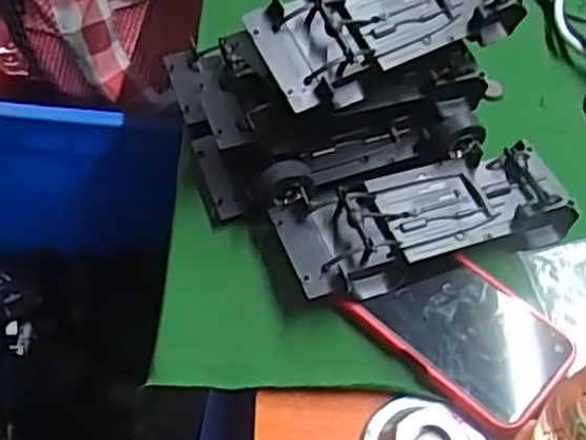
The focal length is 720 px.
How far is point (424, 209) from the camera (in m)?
0.453
